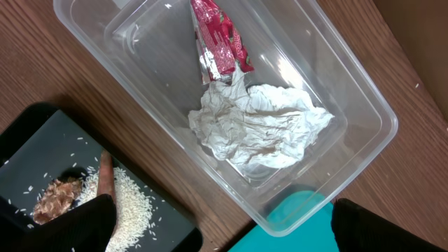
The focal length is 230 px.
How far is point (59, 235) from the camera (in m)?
0.064
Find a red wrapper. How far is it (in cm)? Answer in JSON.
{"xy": [221, 49], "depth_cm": 27.1}
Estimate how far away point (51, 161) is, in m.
0.297
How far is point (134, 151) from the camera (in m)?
0.313
